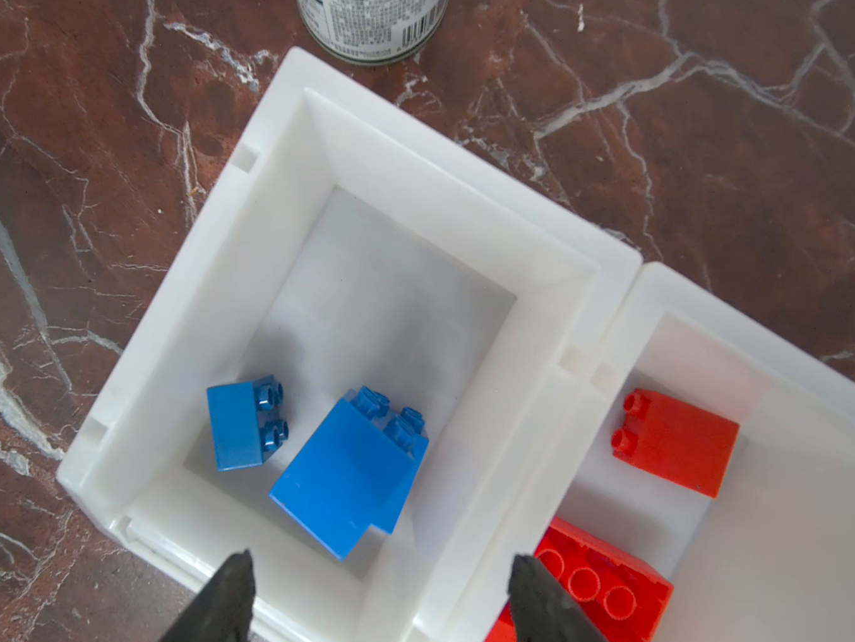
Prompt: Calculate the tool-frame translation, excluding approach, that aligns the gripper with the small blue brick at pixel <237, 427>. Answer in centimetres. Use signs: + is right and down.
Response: -5.4, 2.2

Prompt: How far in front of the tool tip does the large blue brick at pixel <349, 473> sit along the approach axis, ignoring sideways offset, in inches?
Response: 1.7

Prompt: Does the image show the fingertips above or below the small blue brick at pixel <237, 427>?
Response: below

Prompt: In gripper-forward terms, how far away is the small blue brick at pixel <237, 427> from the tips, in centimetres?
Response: 7.5

